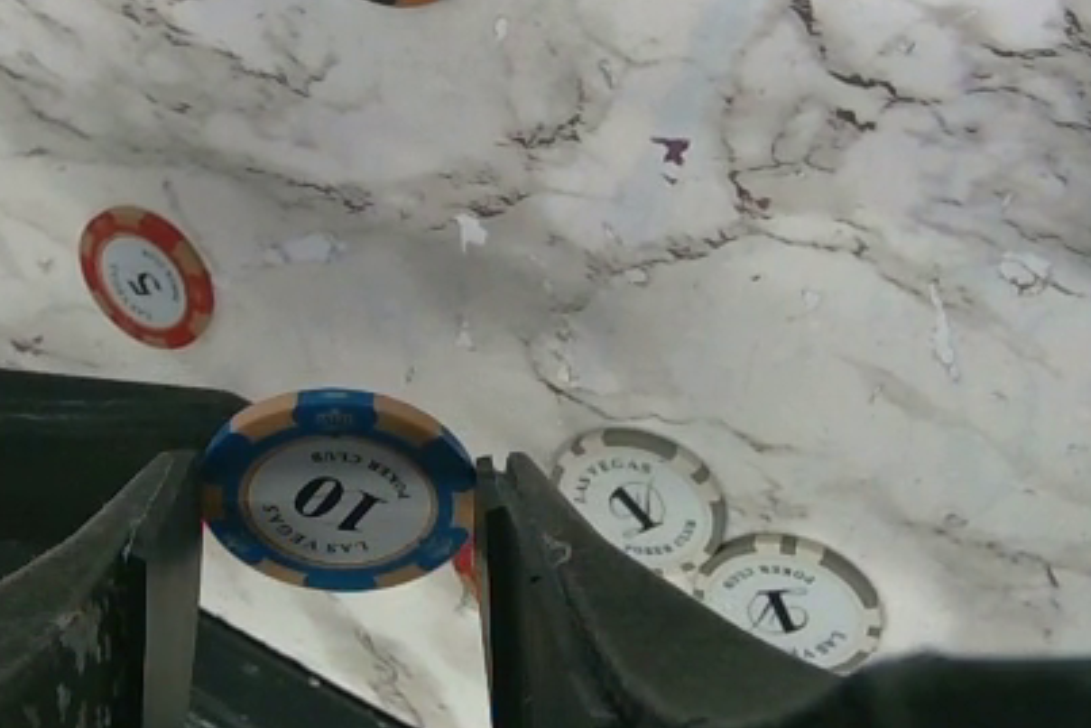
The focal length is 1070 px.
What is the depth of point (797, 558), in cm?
23.0
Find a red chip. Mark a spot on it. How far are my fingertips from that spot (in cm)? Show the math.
Where the fingertips would meet: pixel (361, 474), depth ≈ 14.9 cm
Red chip: pixel (144, 274), depth ≈ 26.9 cm
Ahead = object depth - fingertip depth = 26.9 - 14.9 = 12.0 cm
Right of the fingertips ≈ -6.0 cm
Down from the fingertips ≈ -3.5 cm
Straight-line distance = √(ahead² + right² + down²) = √(12.0² + (-6.0)² + (-3.5)²) = 13.9 cm
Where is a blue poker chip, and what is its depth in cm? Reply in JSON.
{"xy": [331, 488], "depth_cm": 14.9}
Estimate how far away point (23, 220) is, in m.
0.28
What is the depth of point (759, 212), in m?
0.19
